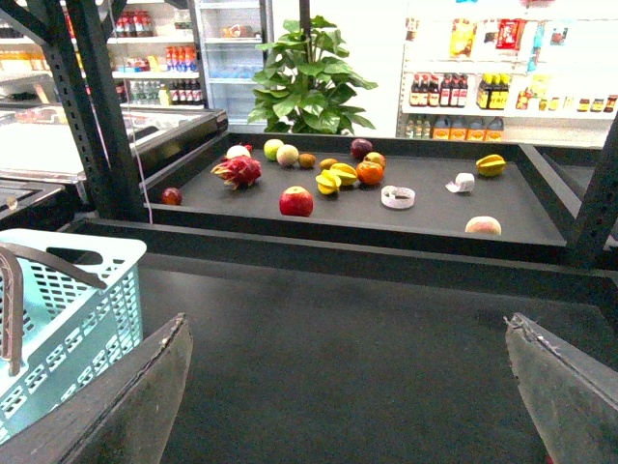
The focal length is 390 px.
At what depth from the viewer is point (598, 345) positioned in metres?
0.65

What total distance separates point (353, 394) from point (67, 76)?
2.711ft

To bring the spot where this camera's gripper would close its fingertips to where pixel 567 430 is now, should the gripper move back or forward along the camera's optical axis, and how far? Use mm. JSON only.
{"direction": "back", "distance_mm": 22}

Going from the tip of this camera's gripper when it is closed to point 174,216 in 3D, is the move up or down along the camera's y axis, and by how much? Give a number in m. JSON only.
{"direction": "up", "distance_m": 0.075}

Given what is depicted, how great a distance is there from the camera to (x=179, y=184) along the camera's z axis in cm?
120.5

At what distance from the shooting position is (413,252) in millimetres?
784

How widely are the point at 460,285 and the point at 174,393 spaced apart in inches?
30.04

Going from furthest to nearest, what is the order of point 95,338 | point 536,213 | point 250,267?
1. point 536,213
2. point 250,267
3. point 95,338

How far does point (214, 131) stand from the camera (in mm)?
1519

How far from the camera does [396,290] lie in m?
0.78

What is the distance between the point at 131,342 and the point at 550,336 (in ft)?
1.95

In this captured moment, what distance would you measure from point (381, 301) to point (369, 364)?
161 mm

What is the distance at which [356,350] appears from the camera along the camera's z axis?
646 millimetres

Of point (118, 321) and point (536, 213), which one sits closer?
point (118, 321)

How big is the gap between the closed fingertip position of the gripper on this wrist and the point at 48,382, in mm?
486

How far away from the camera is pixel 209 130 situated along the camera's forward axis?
58.15 inches

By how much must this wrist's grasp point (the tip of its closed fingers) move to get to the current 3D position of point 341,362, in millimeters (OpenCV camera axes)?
(44, 183, 524)

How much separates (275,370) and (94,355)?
26.2cm

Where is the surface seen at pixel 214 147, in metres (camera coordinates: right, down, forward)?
(-0.350, -0.331, 1.422)

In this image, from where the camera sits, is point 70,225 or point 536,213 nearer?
point 70,225

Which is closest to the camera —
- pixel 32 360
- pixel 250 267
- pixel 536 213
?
pixel 32 360

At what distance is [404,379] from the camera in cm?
59.7

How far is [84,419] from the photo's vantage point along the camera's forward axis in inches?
2.49

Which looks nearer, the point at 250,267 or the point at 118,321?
the point at 118,321

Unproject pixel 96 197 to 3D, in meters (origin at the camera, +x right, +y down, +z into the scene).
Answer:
(-0.522, -0.095, 0.933)

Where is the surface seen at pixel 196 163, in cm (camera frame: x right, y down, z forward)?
(-38.5, -24.8, 130.7)

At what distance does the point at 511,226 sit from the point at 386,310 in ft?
1.63
